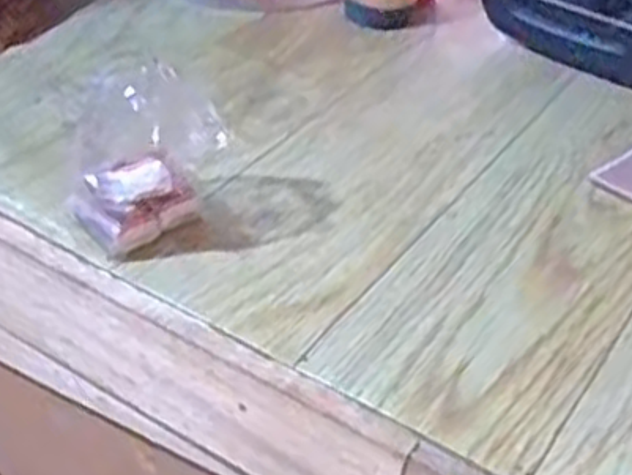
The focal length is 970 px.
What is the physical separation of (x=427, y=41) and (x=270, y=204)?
0.275 metres

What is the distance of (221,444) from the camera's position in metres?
0.533

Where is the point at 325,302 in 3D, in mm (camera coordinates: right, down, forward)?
(5, 36, 541)

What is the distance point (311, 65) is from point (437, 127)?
0.115m

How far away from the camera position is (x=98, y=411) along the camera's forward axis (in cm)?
59.8

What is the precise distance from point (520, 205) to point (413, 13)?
272 millimetres

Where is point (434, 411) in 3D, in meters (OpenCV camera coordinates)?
(0.057, 0.084, 0.482)

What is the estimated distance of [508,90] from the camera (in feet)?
2.483

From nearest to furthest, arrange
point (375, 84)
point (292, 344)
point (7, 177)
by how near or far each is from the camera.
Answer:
point (292, 344)
point (7, 177)
point (375, 84)

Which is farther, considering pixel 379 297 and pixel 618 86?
pixel 618 86

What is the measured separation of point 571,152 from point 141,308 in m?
0.332

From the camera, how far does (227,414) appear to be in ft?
1.698

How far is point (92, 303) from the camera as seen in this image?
0.536m

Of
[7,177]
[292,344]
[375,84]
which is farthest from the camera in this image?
[375,84]

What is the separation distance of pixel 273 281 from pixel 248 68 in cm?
23.0

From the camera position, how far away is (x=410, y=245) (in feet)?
1.930

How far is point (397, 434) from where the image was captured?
478 millimetres

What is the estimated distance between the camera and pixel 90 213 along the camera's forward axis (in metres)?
0.539

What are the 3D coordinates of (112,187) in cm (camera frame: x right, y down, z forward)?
(-11.2, -2.8, 53.0)

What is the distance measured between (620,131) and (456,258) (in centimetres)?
21.5

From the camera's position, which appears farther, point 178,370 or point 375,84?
point 375,84

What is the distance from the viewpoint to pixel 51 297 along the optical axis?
1.819 ft
